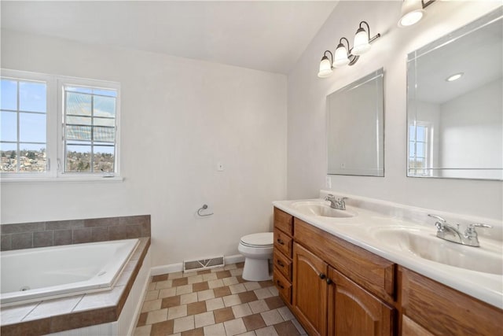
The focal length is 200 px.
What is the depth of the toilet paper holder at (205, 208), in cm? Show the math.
Edge pixels: (196, 213), (208, 205)
Actual span ≈ 16.9 cm
Span in the image = √((208 − 196)² + (213 − 205)²) = 14 px
Depth = focal length × actual span ÷ span in the image = 200 × 16.9 ÷ 14 = 241.4 cm
